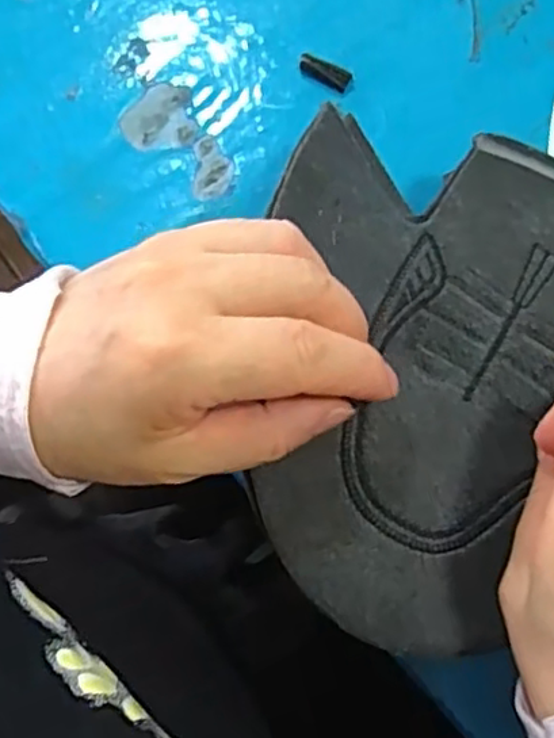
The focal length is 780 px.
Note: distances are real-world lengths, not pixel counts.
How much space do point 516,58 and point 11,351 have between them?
270 mm

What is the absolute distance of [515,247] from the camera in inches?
11.18

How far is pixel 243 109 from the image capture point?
36.3 cm

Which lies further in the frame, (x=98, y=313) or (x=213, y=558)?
(x=213, y=558)

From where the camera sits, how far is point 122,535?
0.453m

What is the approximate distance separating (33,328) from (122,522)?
24.8 centimetres

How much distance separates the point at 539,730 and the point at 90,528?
0.950ft

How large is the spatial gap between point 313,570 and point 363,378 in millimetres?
76

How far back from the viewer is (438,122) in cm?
35.5

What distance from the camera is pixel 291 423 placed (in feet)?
0.801

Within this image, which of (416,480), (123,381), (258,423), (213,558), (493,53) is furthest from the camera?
(213,558)

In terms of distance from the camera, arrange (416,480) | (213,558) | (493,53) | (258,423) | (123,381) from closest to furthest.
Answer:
(123,381) → (258,423) → (416,480) → (493,53) → (213,558)

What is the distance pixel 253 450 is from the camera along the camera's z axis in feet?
0.803

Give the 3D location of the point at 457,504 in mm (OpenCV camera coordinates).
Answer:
(63, 47, 272)

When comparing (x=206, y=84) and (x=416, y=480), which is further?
(x=206, y=84)

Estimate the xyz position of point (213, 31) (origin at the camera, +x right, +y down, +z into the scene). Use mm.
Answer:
(-31, -165, 369)

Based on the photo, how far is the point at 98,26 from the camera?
37.6 cm

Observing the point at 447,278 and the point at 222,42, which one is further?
the point at 222,42

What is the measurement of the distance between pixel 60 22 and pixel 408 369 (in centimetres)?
25.0

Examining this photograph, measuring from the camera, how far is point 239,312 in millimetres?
226

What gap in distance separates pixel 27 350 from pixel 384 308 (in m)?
0.123

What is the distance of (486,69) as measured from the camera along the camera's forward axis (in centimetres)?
35.8

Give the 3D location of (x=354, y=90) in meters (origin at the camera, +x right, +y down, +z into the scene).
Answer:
(0.037, -0.134, 0.361)
